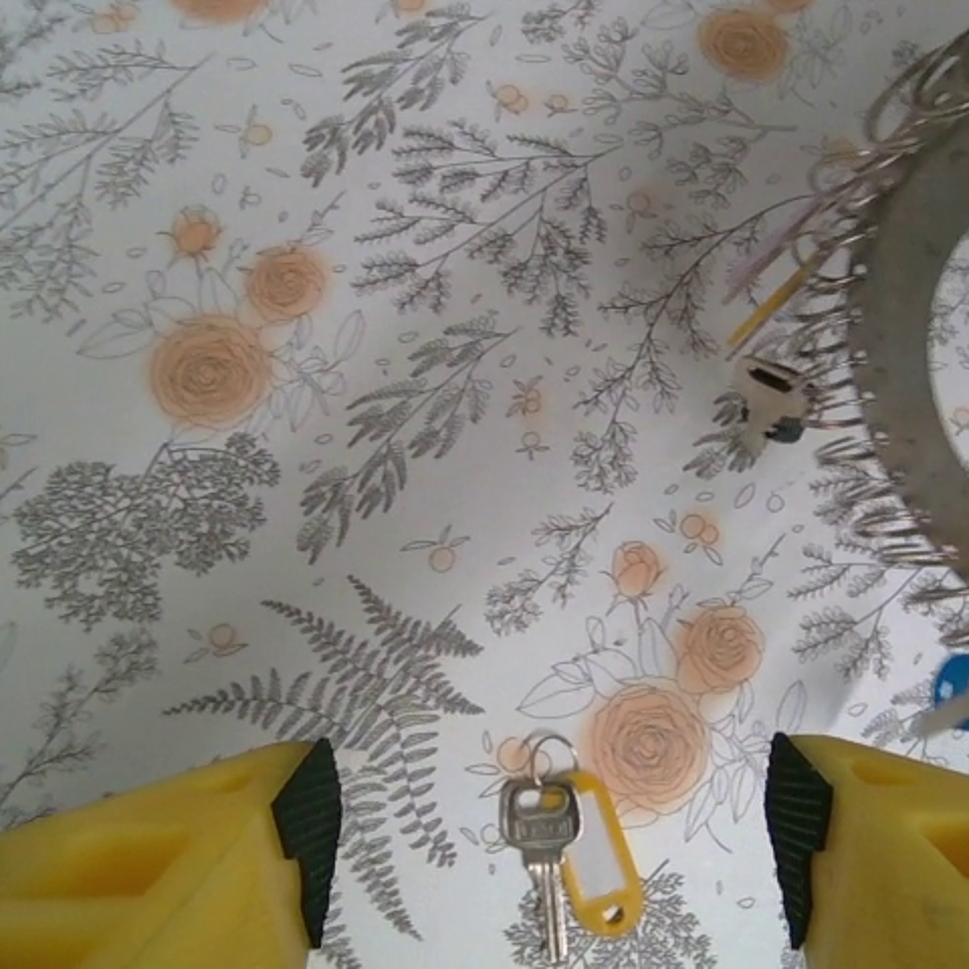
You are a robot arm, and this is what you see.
Prompt: I need the offset from my fingertips to the yellow key tag along my own left/right, up/down and forward/back axes.
A. right by 17 mm; down by 141 mm; forward by 94 mm B. right by 17 mm; up by 141 mm; forward by 94 mm
Response: A

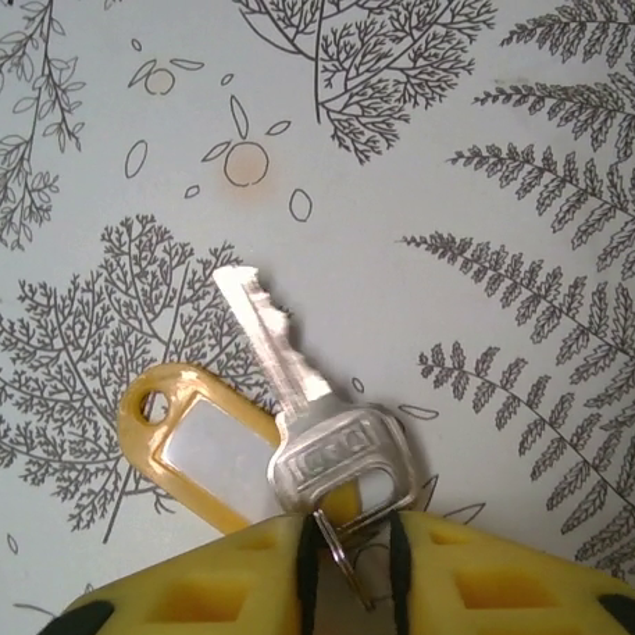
Prompt: I need the offset from my fingertips to the key along my own left/right, up/down and forward/back axes. Give it in millimeters.
Response: left by 3 mm; up by 13 mm; forward by 11 mm

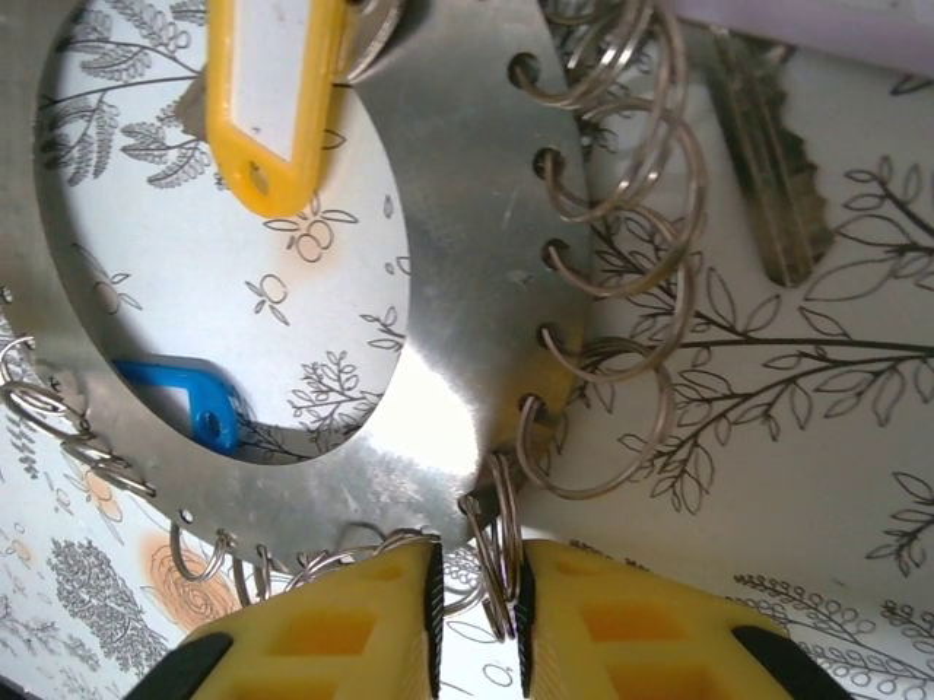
Prompt: I need the offset from my fingertips to the yellow tag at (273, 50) along my own left/right, up/down and forward/back axes.
A. right by 29 mm; up by 76 mm; forward by 20 mm B. left by 29 mm; down by 76 mm; forward by 20 mm C. right by 29 mm; down by 76 mm; forward by 20 mm D. left by 29 mm; up by 76 mm; forward by 20 mm
Response: D

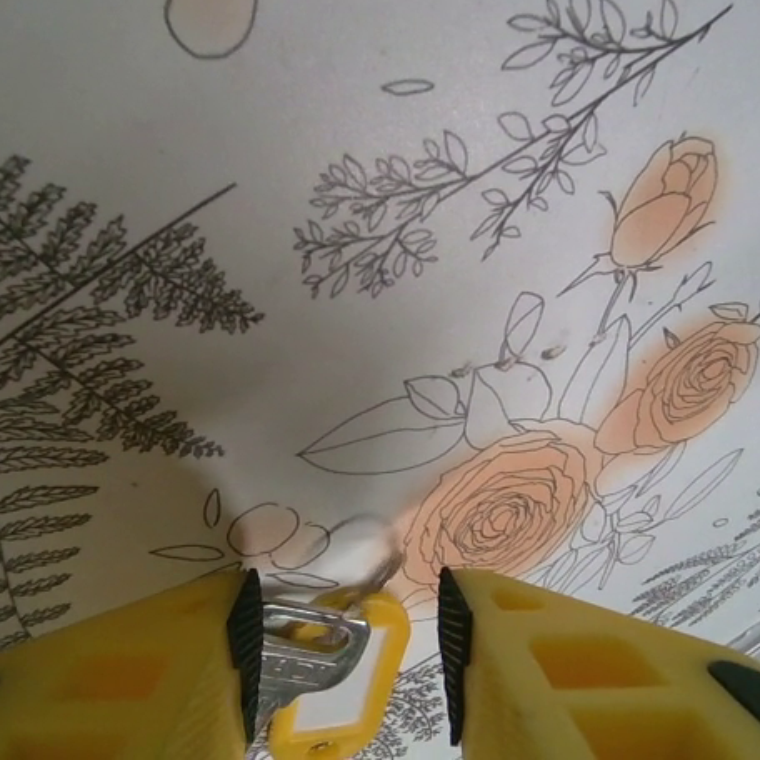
Prompt: I need the offset from my fingertips to the yellow key tag along my own left/right, up/down and forward/back axes.
A. right by 7 mm; up by 23 mm; forward by 12 mm B. right by 7 mm; down by 23 mm; forward by 12 mm
Response: B

